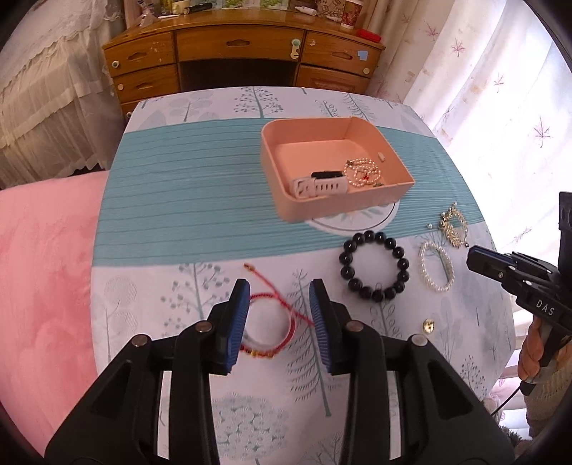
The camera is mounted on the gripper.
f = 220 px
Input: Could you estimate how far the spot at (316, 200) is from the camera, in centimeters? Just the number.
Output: 21.2
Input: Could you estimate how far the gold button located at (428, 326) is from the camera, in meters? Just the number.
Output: 0.201
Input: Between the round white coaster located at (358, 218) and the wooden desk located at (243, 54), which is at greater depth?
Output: wooden desk
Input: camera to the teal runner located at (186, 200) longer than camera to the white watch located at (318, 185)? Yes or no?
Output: Yes
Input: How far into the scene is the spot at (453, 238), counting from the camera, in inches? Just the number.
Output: 10.4
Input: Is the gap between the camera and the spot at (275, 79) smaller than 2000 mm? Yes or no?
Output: Yes
